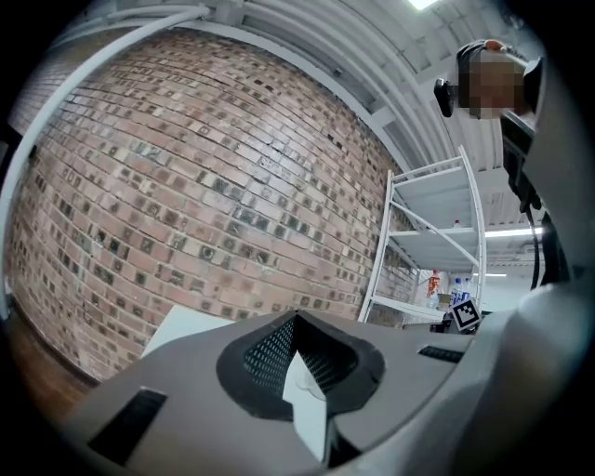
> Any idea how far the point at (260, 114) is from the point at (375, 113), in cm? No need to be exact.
around 126 cm
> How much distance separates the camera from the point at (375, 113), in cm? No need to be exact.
around 104 cm
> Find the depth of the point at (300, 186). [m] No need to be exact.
around 0.63 m
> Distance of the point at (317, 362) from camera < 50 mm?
no
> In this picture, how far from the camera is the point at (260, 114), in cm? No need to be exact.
around 55 cm
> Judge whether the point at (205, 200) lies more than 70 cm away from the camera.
no
